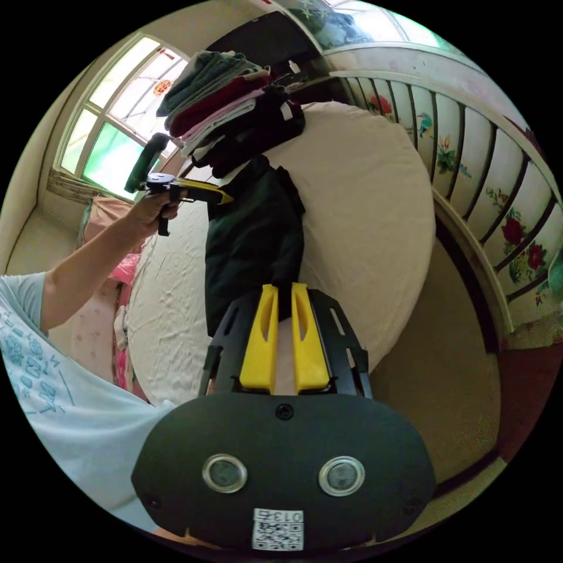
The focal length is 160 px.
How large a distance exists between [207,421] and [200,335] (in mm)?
250

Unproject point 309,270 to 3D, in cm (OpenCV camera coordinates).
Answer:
(3.1, -2.0, 19.0)

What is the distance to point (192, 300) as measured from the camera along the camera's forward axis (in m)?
0.30

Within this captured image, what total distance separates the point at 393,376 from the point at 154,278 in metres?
0.66

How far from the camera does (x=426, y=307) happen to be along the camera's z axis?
119mm

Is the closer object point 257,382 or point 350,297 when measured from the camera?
point 257,382

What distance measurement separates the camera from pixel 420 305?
0.12 m

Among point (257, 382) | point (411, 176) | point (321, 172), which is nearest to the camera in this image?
point (257, 382)

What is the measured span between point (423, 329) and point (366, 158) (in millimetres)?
257

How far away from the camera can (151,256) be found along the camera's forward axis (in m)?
0.58

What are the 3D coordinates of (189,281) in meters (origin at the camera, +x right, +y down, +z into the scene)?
(-0.205, -0.014, 0.325)

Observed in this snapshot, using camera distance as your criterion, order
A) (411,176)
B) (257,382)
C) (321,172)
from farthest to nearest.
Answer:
(321,172), (411,176), (257,382)

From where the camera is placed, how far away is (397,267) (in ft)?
0.46

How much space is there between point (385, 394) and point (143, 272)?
2.886ft

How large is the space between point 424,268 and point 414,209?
76mm

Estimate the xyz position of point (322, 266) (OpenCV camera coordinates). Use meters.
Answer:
(0.045, -0.024, 0.183)

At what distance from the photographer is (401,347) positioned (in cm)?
12.1

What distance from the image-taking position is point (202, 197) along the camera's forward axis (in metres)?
0.25

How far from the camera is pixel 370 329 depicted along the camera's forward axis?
139 mm

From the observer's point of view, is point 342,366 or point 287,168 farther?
point 287,168

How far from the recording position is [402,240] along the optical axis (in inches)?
5.69

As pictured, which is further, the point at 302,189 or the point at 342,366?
the point at 302,189

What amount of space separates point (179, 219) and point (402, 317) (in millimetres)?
679
